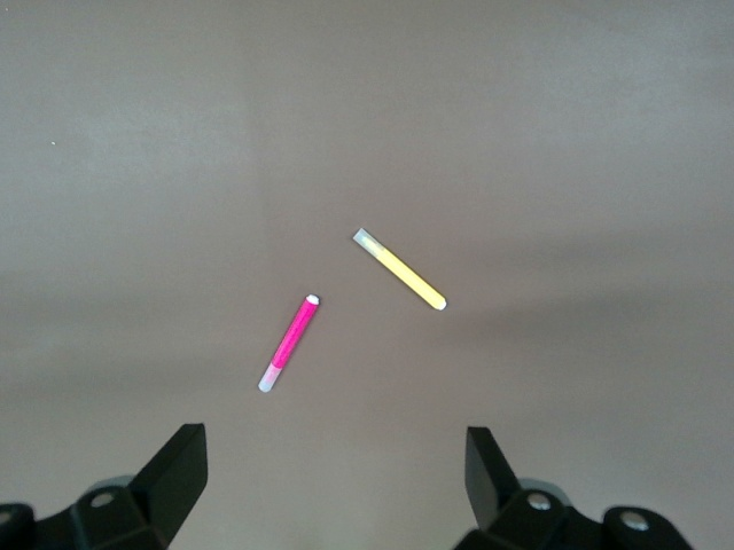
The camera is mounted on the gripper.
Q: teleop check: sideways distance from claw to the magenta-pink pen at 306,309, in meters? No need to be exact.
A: Left: 0.06 meters.
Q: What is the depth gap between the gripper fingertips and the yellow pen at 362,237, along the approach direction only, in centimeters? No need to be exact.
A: 34 centimeters.
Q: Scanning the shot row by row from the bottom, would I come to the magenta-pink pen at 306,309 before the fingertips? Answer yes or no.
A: No.
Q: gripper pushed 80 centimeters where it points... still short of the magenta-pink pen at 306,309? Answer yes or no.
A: No.
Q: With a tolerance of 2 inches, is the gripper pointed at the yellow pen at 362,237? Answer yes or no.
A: No.
